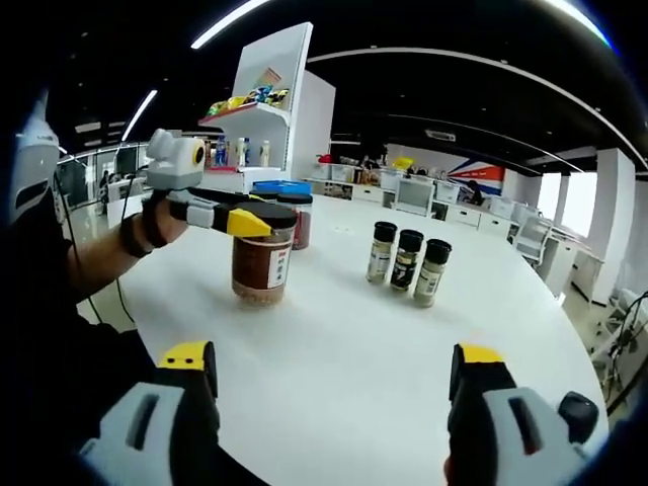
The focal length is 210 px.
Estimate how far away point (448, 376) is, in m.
0.188
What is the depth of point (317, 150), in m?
3.311
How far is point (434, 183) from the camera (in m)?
2.164
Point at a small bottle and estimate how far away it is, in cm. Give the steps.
Position in the image: (386, 230)
Opposite edges: (376, 282), (386, 221)
Span in pixels = √((386 - 376)² + (282 - 221)²) = 62 px
Actual span ≈ 11.2 cm
Depth = focal length · actual span / span in pixels = 210 · 11.2 / 62 = 37.9 cm
